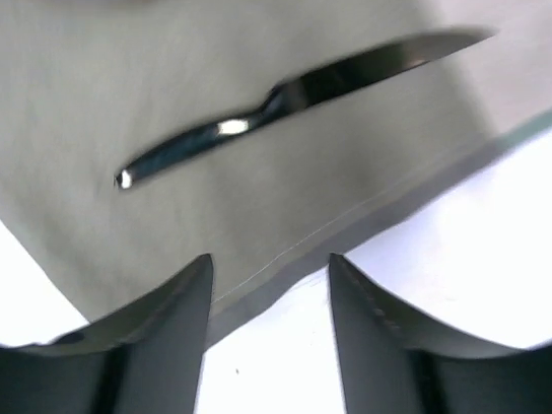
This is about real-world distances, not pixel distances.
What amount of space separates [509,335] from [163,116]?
0.248 meters

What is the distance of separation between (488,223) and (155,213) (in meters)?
0.194

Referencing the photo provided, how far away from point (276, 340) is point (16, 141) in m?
0.189

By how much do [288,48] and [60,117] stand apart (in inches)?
5.08

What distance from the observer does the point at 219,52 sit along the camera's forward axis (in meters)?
0.209

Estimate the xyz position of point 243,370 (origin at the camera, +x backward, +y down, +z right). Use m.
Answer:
(-0.249, 0.105, -0.021)

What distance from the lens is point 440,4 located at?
0.207 meters

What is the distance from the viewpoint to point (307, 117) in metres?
0.216

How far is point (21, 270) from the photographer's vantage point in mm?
236

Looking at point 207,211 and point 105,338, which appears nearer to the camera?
point 105,338

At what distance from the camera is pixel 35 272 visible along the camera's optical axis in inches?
9.28

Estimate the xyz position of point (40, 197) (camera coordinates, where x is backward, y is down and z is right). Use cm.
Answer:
(-22.2, -0.5, -13.4)

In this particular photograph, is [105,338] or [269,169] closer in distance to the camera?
[105,338]

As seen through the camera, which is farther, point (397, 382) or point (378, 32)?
point (378, 32)

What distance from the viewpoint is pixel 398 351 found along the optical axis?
0.067m

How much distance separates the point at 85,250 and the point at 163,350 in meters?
0.168

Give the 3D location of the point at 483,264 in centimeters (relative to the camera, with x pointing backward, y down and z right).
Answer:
(-23.7, 3.5, 12.5)

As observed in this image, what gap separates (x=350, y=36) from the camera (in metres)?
0.209

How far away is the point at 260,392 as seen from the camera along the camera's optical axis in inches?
9.91

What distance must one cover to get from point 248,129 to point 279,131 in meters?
0.017

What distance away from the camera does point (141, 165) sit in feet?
0.721
